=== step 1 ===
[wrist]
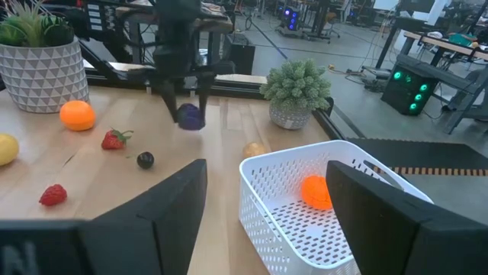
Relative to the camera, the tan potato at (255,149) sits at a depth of 42.5 cm.
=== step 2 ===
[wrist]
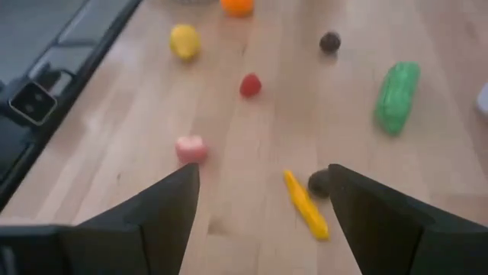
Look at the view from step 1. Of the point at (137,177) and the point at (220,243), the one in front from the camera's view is the point at (220,243).
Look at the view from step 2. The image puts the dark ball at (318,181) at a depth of 21.2 cm.
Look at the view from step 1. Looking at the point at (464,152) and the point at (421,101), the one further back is the point at (421,101).
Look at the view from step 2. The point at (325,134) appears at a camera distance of 25.8 cm.
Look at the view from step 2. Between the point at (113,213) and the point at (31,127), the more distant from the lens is the point at (31,127).
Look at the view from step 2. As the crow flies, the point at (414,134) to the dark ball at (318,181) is 11.5 cm.
